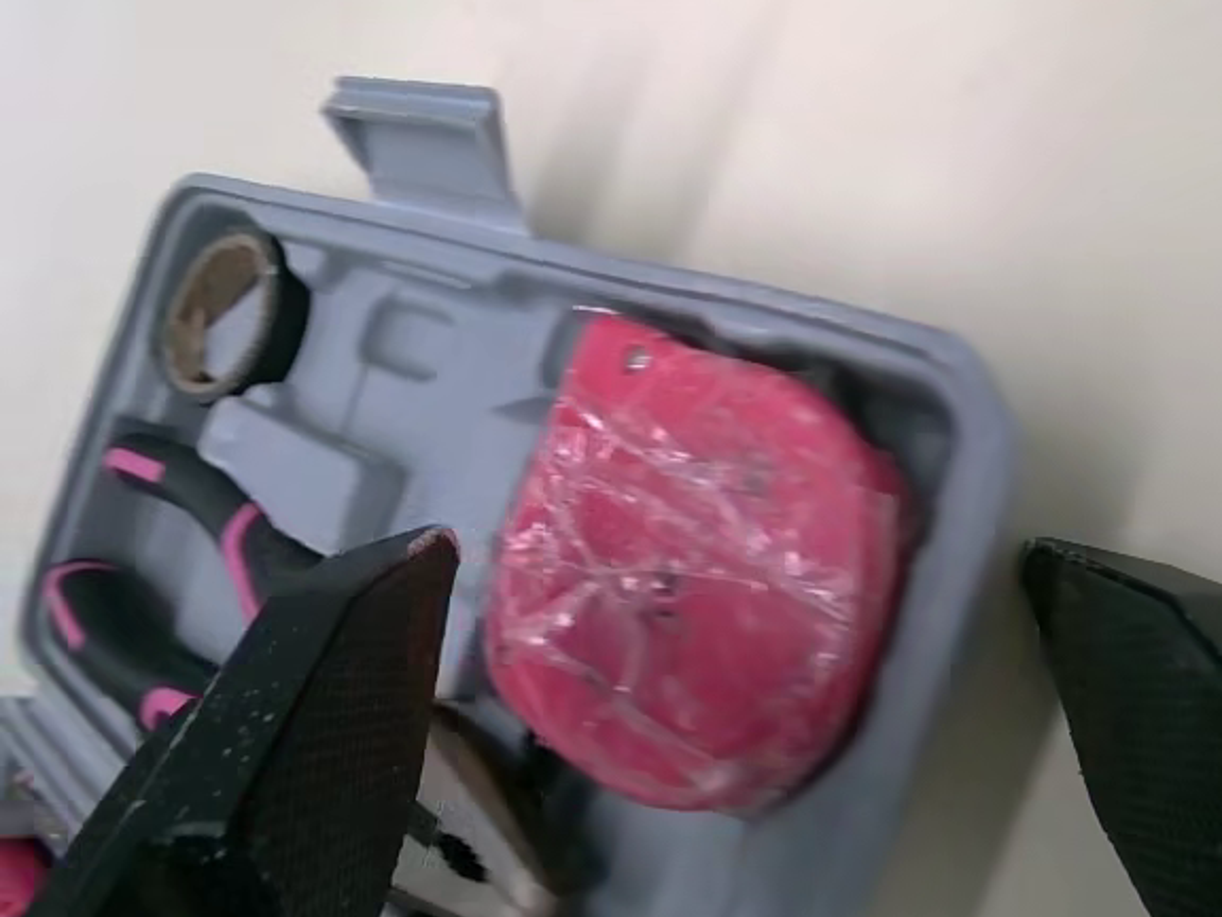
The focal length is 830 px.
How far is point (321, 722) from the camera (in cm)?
6.4
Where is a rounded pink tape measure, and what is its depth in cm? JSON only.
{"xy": [690, 593], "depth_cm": 10.5}
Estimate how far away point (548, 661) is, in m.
0.12
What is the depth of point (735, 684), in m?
0.10
